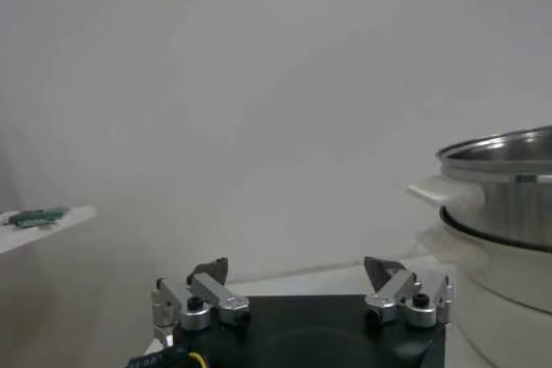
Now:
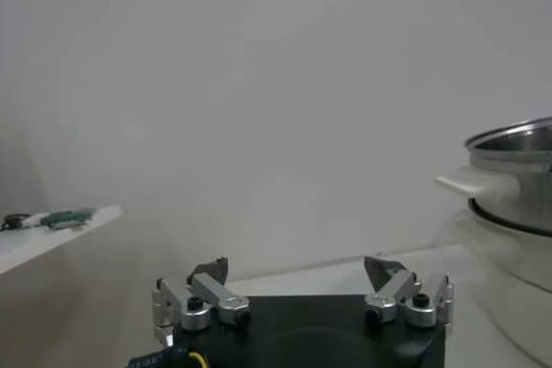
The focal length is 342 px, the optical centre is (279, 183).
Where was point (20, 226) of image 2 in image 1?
out of view
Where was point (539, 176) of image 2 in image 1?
[504, 186]
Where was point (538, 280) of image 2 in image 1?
[503, 289]
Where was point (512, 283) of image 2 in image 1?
[479, 292]
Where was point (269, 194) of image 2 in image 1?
[249, 199]
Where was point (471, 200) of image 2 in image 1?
[443, 209]
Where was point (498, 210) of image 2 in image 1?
[466, 219]
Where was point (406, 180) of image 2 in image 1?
[385, 189]
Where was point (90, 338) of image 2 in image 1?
[60, 342]
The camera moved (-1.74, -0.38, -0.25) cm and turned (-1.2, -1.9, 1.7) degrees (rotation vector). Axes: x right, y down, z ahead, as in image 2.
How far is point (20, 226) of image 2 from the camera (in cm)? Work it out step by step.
In image 1: out of view, so can't triangulate
Depth by eye ≈ 53.2 cm
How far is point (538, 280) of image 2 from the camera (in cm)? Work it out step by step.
In image 1: (503, 289)
Lens distortion: small
Without the rotation = (503, 289) rotated by (1.2, 1.9, -1.7) degrees = (521, 277)
Shift in x = 521 - 538 = -17 px
Pixels from centre = 521 - 279 = 242 px
Depth = (focal length × move right - pixels from centre × move ahead) / shift = (342 × (-1.74) - 242 × (-0.25)) / (-17) = (-595.08 - (-60.5)) / (-17) = -534.58 / (-17) = 31.4 cm
